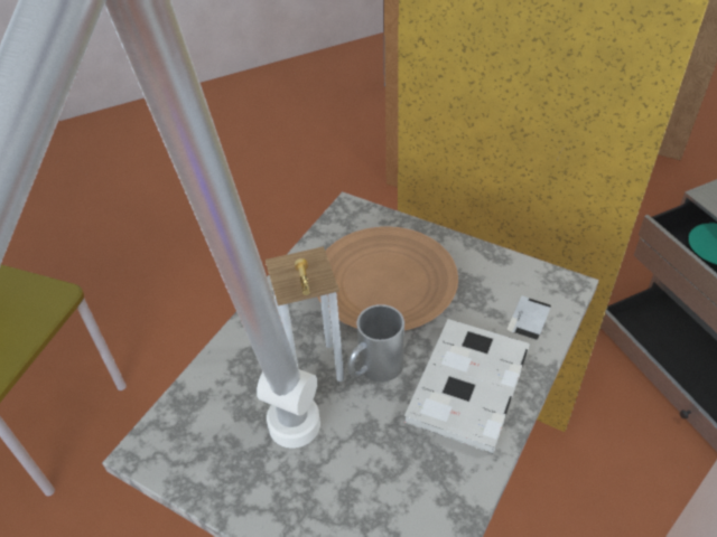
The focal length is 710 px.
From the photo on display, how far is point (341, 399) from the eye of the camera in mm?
1126

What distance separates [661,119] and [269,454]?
0.928 meters

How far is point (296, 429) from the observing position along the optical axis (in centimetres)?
105.2

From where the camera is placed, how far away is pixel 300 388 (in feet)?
3.226

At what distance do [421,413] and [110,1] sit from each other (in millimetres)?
764

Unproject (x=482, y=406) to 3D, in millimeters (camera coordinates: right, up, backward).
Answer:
(190, -213, -1086)

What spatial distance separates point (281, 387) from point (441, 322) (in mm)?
366

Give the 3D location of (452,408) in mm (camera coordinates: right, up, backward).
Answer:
(143, -216, -1085)

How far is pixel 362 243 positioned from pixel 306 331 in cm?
22.5

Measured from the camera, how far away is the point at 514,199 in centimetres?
162.1

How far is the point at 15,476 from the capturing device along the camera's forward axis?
2075mm

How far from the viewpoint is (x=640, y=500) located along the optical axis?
1954mm

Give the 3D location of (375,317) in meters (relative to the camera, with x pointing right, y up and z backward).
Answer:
(0.028, -0.078, -1.136)

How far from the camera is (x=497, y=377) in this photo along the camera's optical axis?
1.122 m

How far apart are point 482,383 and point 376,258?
1.105 ft

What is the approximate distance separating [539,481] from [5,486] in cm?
154.4

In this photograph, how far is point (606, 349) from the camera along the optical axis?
2312 millimetres

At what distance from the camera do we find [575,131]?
1.425 m
